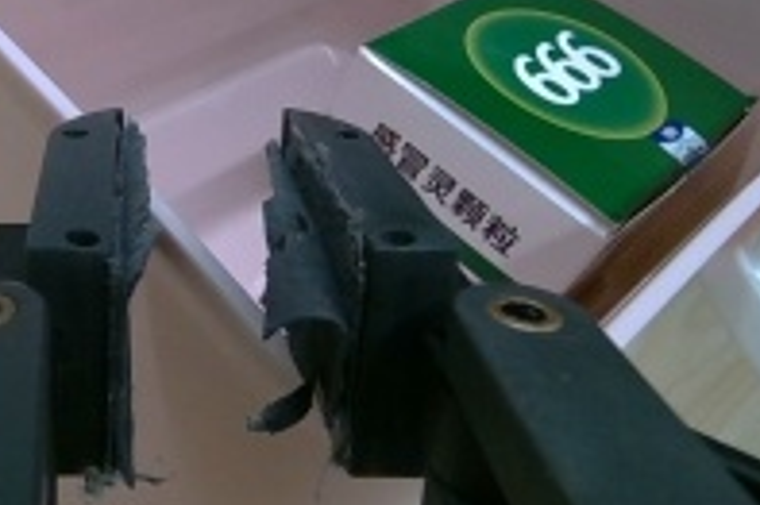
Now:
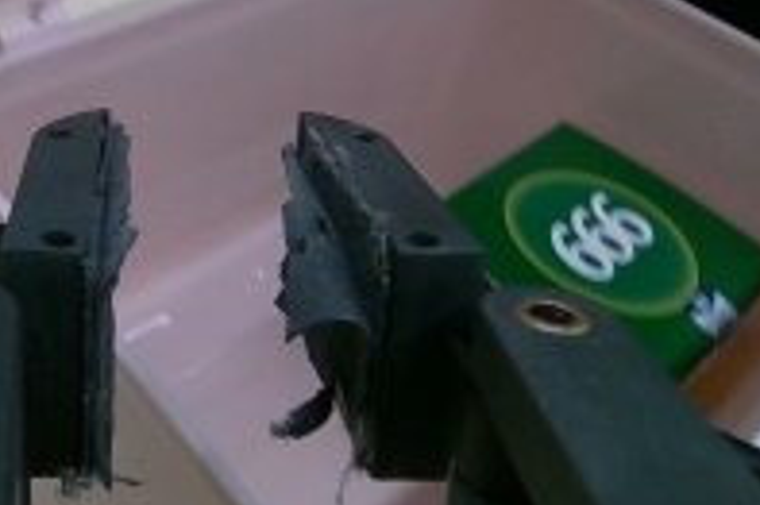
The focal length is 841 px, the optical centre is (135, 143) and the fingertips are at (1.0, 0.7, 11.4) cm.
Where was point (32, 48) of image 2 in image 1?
out of view
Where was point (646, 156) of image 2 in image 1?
[615, 0]
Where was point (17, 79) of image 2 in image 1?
out of view
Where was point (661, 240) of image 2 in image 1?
[629, 74]
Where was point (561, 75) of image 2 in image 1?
out of view
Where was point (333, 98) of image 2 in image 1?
out of view
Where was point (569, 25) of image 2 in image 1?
out of view
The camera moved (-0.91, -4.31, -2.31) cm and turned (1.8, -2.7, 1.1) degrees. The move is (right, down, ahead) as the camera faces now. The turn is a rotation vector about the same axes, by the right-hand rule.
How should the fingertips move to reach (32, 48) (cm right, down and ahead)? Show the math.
Same point in image 1: out of view, so can't triangulate
Depth by eye ≈ 20.4 cm
Right of the camera = (x − centre x) × depth ÷ focal length = (32 − 135) × 20.4 ÷ 841 = -2.5 cm
Down from the camera = (y − centre y) × depth ÷ focal length = (48 − 143) × 20.4 ÷ 841 = -2.3 cm
From the fingertips = (right, down, depth) − fingertips = (-2.5, -2.3, 20.4) − (1.0, 0.7, 11.4) = (-3.5, -3.0, 9.0) cm
Between the fingers? no
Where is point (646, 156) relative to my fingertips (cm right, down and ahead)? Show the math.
Same point in image 1: (615, 0)
Lens distortion: small
With the camera's turn undone = (615, 0) rotated by (-1.8, 2.7, -1.1) degrees = (664, 14)
Parallax in y = 14 − 156 = -142 px
Pixels from centre = 14 − 143 = -129 px
Depth = (focal length × move down − pixels from centre × move ahead) ÷ parallax = (841 × (-4.31) − (-129) × (-2.31)) ÷ (-142) = (-3624.71 − 297.99) ÷ (-142) = -3922.7 ÷ (-142) = 27.6 cm
Right of the camera = (x − centre x) × depth ÷ focal length = (646 − 135) × 27.6 ÷ 841 = 16.8 cm
Down from the camera = (y − centre y) × depth ÷ focal length = (156 − 143) × 27.6 ÷ 841 = 0.4 cm
From the fingertips = (right, down, depth) − fingertips = (16.8, 0.4, 27.6) − (1.0, 0.7, 11.4) = (15.8, -0.3, 16.2) cm
Between the fingers? no
